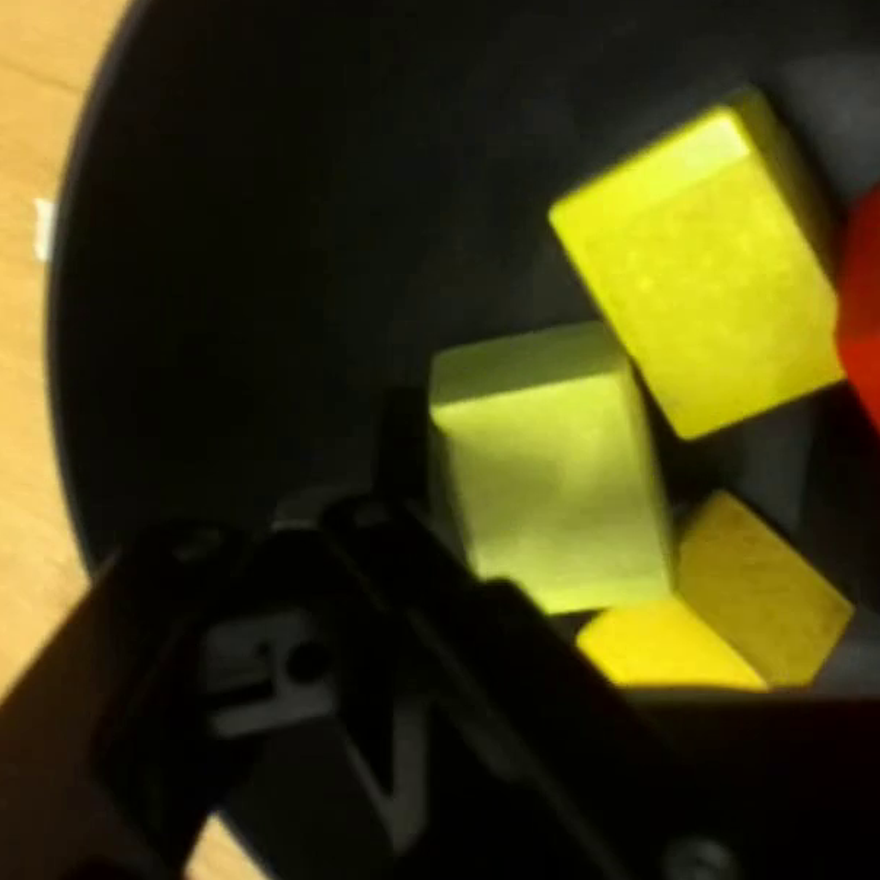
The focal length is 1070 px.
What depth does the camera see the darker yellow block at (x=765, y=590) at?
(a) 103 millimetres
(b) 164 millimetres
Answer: b
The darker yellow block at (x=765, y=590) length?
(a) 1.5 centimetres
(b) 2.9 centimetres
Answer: b
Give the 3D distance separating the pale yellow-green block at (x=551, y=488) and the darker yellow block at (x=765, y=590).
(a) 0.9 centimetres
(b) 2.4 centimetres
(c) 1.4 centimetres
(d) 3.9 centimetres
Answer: d
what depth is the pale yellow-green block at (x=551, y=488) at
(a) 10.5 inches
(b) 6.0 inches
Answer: b
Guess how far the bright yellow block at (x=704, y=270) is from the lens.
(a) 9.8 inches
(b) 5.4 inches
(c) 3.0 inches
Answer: b
